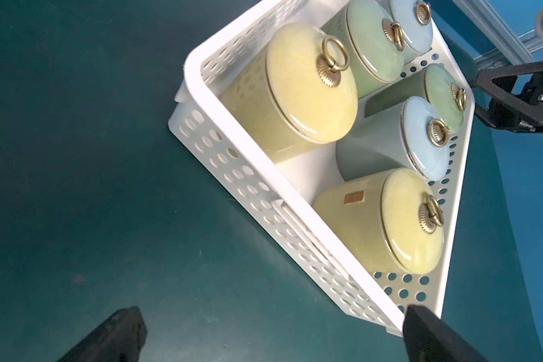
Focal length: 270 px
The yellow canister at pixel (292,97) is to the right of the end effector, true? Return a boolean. true
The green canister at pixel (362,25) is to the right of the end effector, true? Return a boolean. true
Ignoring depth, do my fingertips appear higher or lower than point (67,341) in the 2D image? higher
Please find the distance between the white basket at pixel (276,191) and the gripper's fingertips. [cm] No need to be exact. 7
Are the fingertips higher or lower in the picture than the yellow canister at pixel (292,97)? lower
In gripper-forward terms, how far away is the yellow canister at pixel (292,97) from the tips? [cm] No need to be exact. 10
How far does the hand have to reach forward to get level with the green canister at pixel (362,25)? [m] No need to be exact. 0.19
